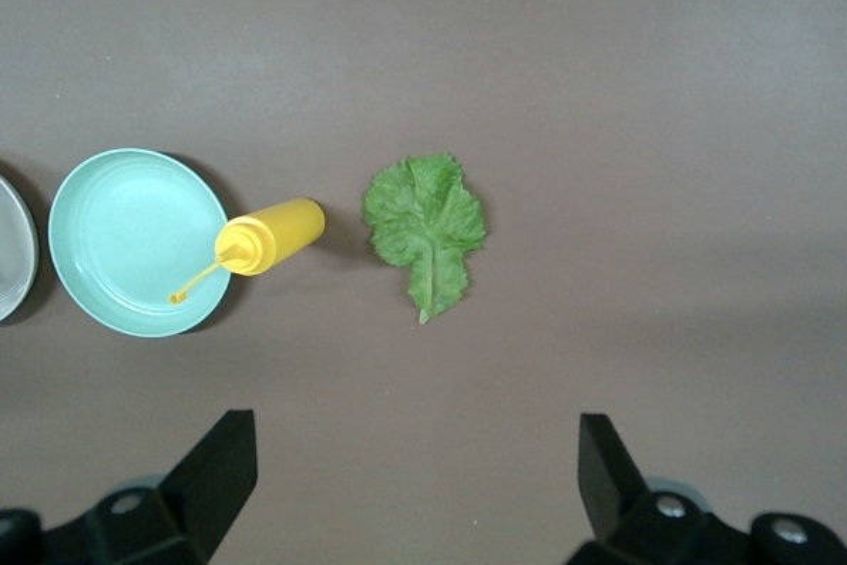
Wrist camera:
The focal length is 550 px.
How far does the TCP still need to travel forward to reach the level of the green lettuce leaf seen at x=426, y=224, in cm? About 38.6 centimetres
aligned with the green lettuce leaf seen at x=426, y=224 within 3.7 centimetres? Yes
